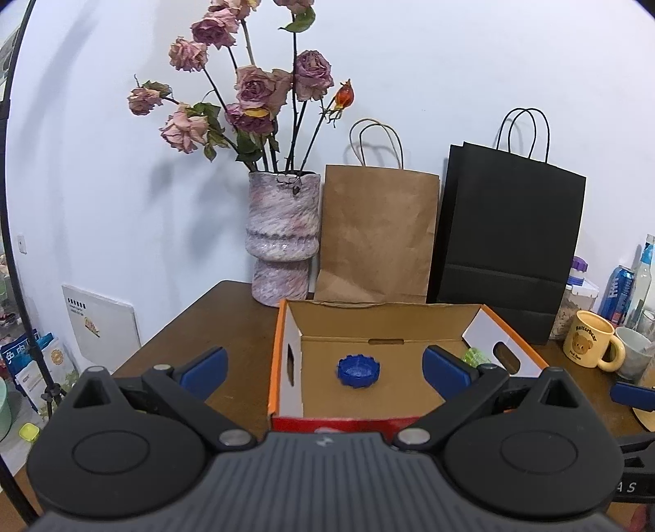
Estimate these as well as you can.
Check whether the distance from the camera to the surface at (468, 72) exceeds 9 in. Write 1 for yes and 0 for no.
1
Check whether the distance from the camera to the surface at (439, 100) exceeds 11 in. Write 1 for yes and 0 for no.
1
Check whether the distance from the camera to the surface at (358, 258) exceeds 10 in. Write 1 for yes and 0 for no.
1
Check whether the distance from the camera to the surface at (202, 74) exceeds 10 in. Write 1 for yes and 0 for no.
1
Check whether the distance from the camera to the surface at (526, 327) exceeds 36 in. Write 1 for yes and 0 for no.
0
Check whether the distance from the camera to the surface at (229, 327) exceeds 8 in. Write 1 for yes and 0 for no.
1
